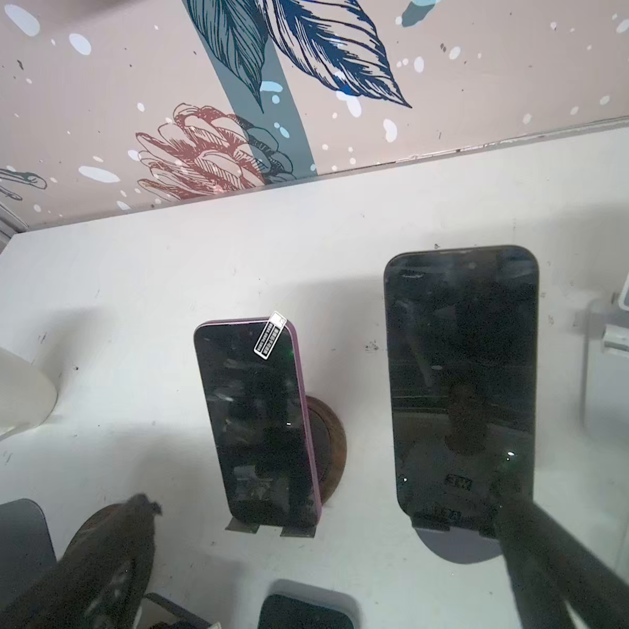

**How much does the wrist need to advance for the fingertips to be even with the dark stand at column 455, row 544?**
About 8.9 centimeters.

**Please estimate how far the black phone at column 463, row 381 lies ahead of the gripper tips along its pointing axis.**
Approximately 8.4 centimeters.

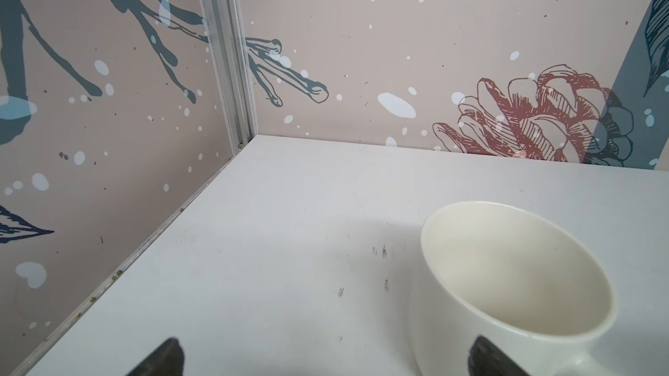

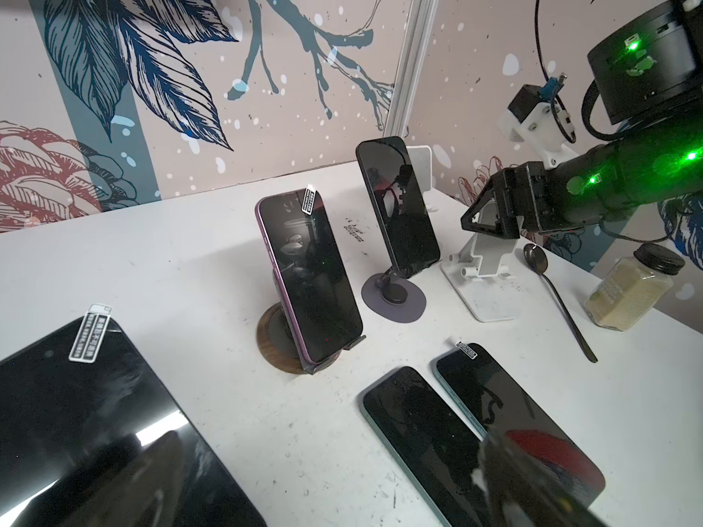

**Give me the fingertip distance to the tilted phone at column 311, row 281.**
19.4 centimeters from the fingertips.

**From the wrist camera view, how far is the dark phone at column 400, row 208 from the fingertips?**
Something like 28.7 centimeters.

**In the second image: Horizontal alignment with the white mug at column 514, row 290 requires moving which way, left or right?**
Right.

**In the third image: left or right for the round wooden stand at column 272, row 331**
The round wooden stand at column 272, row 331? left.

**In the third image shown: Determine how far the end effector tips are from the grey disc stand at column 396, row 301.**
The grey disc stand at column 396, row 301 is 30.9 centimeters away.

